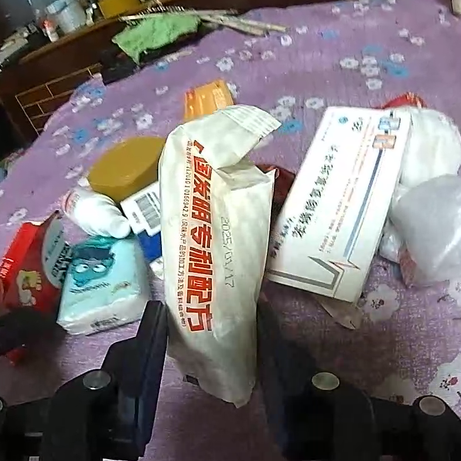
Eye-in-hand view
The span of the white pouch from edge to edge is 3.7 cm.
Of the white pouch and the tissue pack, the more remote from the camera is the tissue pack.
